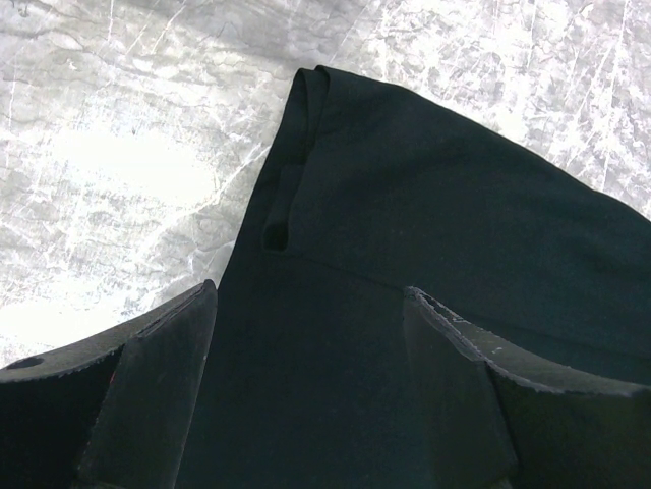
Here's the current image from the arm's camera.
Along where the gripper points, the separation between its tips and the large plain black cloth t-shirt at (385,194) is 12.6 cm.
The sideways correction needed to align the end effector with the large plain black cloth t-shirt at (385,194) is 4.7 cm to the right.
